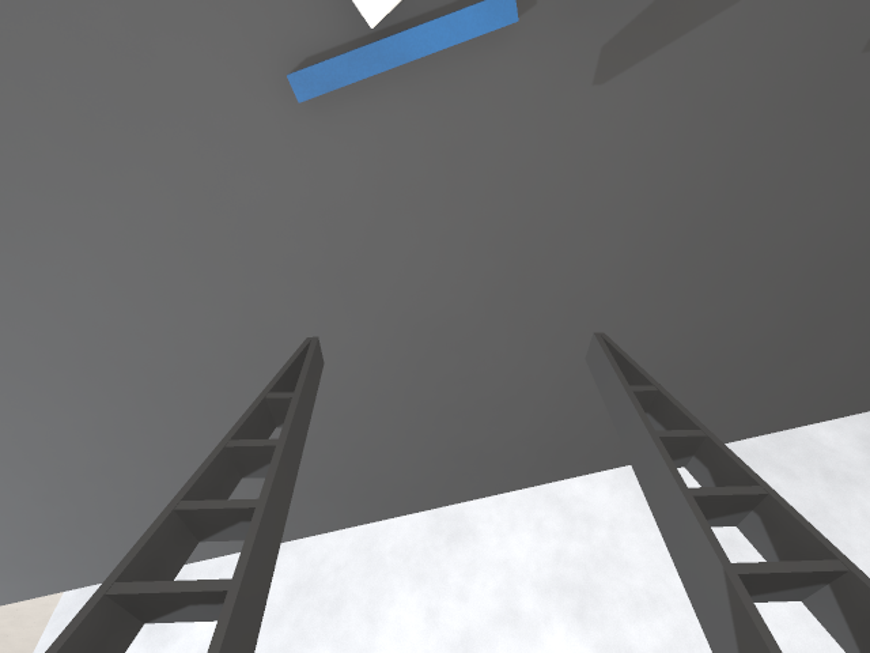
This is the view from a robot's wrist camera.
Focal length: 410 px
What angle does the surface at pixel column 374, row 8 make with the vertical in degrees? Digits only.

90

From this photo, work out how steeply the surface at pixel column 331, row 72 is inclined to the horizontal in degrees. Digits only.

0

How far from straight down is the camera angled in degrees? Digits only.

37

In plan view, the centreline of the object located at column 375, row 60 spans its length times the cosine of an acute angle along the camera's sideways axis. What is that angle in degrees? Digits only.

17

